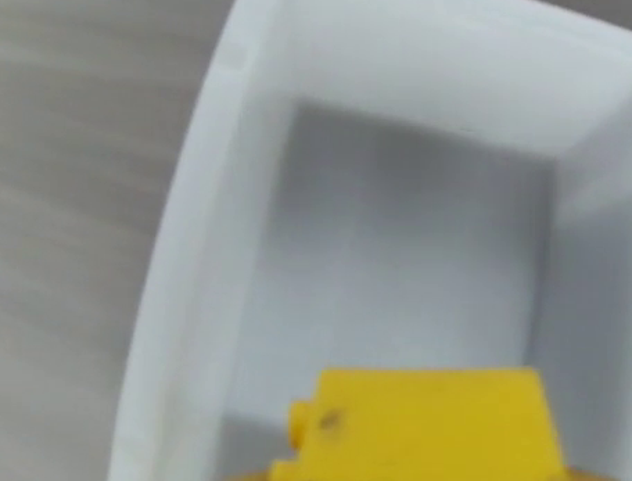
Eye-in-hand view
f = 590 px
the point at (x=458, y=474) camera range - 74 mm
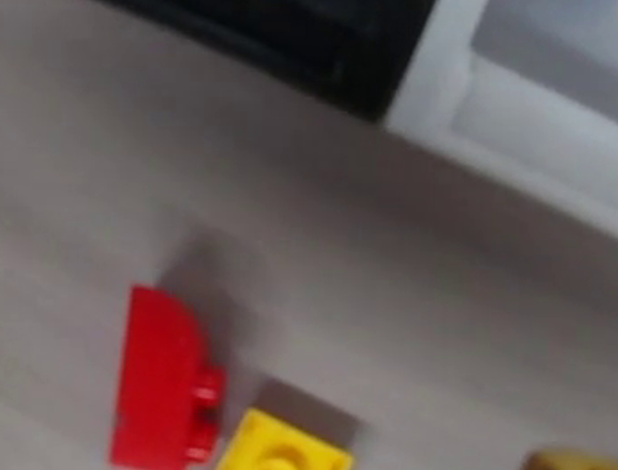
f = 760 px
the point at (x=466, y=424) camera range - 212 mm
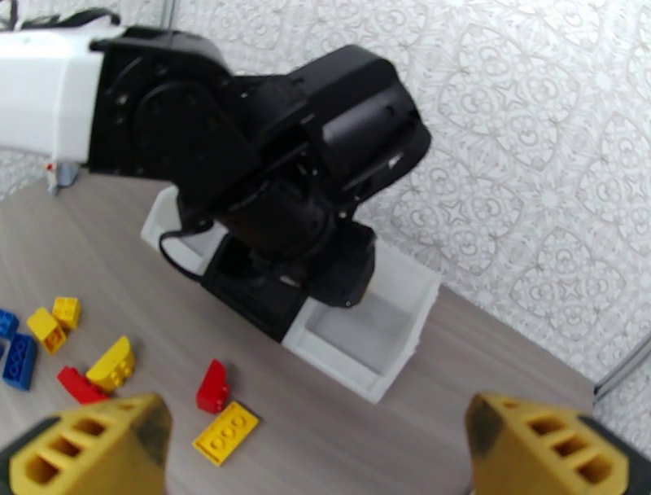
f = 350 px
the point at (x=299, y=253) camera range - 217 mm
